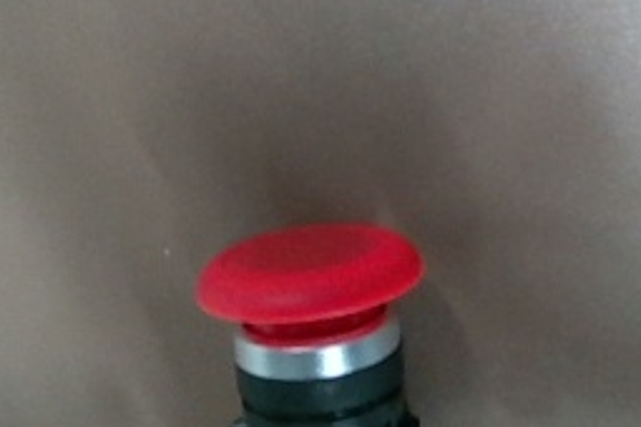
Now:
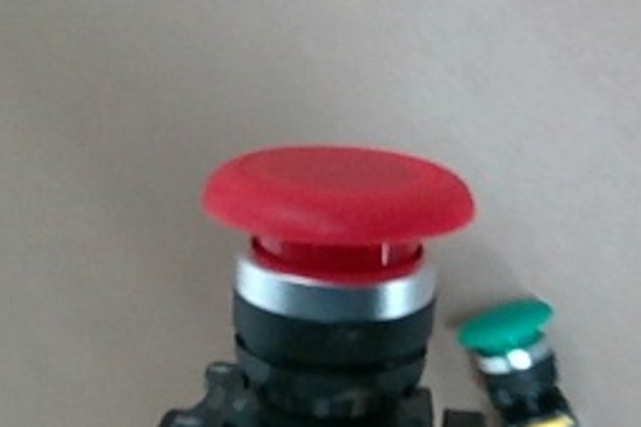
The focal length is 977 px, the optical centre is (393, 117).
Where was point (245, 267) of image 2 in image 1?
moved
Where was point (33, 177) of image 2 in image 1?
out of view
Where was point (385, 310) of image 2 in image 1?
moved
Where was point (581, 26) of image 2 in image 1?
out of view
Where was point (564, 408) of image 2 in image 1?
out of view
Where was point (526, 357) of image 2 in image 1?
out of view
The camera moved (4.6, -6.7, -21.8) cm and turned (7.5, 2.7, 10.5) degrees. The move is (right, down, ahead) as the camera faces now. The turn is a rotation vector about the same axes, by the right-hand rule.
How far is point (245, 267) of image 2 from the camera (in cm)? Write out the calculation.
In image 1: it moved, so can't triangulate
Depth ≈ 13.5 cm
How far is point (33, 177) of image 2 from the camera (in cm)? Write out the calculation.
In image 1: out of view, so can't triangulate
Depth ≈ 40.1 cm
